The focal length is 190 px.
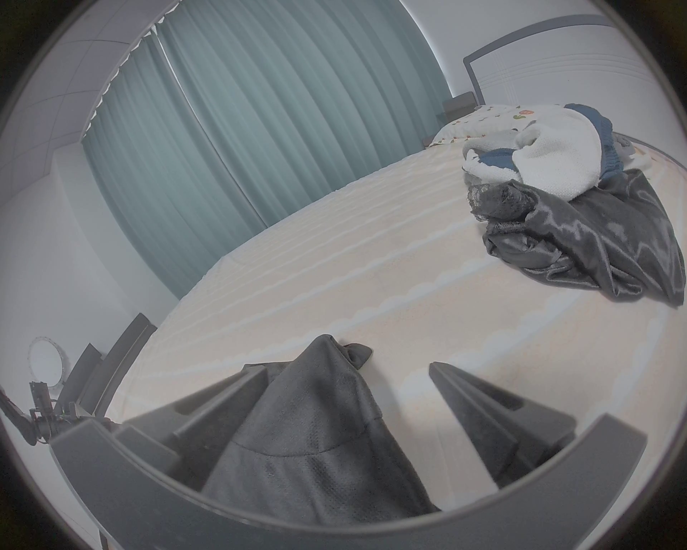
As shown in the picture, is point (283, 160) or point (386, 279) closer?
point (386, 279)

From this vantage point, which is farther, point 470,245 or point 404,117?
point 404,117

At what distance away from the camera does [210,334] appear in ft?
1.00

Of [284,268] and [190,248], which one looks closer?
[284,268]

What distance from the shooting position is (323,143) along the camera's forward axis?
3.566 feet

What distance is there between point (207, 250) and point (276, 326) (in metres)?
1.76

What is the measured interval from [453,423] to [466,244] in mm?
171

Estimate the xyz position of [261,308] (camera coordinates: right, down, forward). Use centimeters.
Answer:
(-13.1, 5.4, 28.1)

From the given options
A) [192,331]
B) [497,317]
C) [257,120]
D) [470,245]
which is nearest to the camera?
[497,317]

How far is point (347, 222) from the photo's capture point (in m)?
0.41

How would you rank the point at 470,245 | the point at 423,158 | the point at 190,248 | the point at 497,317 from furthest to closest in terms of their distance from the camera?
the point at 190,248
the point at 423,158
the point at 470,245
the point at 497,317

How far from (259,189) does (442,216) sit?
4.486 feet

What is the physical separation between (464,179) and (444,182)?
0.179 ft

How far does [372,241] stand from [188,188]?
171.7 centimetres

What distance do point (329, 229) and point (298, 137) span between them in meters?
1.06

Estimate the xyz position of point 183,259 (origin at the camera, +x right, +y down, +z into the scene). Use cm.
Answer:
(-164.4, -15.6, 153.6)

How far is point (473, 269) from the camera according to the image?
0.15m

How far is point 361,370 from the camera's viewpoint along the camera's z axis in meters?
0.13

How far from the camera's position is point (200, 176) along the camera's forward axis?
3.684 feet

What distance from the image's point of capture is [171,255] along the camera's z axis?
1.50m

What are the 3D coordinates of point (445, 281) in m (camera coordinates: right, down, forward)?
(0.093, 0.006, 0.155)

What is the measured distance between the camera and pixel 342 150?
112.1cm

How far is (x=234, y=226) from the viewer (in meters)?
1.38
